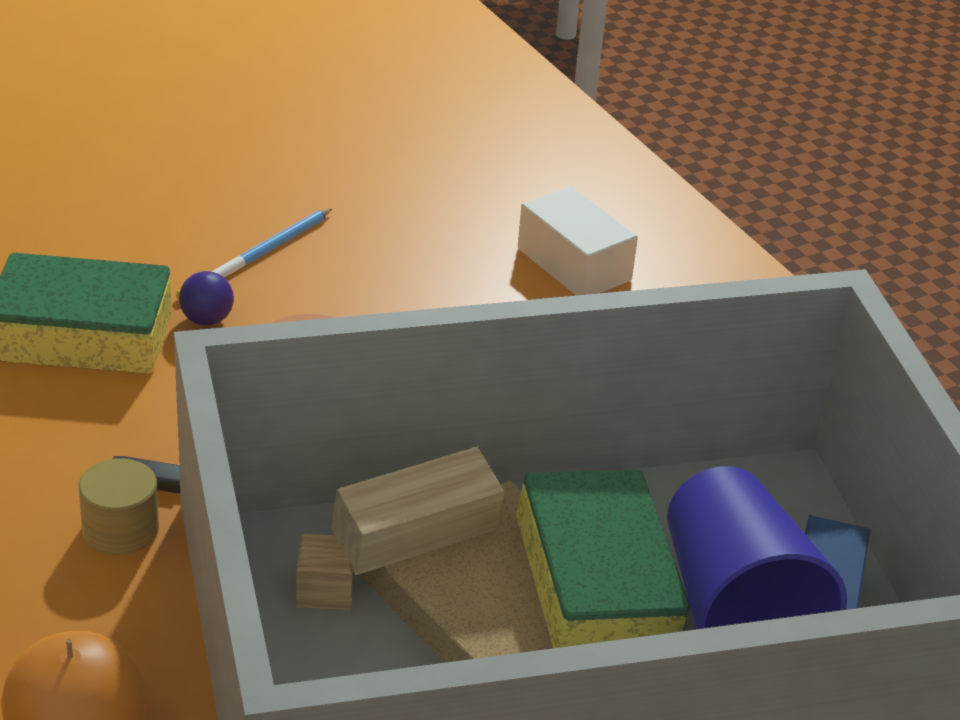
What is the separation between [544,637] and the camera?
0.973 meters

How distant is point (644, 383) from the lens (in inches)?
42.28

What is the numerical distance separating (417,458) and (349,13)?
0.559 meters

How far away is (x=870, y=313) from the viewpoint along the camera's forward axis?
1.046 meters

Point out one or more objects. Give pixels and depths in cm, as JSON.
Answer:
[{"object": "cube", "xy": [323, 573], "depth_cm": 99.3}, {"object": "sponge", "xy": [83, 312], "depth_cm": 114.0}]

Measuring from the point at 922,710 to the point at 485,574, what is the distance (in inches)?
9.12

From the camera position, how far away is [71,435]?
110.9cm

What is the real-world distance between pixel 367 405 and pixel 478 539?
92 mm

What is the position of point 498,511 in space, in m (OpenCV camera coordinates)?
(0.010, 0.079, 1.016)

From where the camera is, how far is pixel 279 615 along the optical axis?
3.297 ft

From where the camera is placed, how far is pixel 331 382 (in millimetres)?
1022

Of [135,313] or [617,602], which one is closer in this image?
[617,602]

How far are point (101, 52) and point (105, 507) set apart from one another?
1.761 feet

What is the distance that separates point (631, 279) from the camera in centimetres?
126.1

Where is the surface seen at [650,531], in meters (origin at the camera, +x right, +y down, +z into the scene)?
(0.086, 0.087, 0.988)

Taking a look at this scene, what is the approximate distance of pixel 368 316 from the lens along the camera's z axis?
1.016 meters

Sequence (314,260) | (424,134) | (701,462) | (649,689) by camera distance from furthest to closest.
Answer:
(424,134) → (314,260) → (701,462) → (649,689)

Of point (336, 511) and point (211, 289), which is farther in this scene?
point (211, 289)
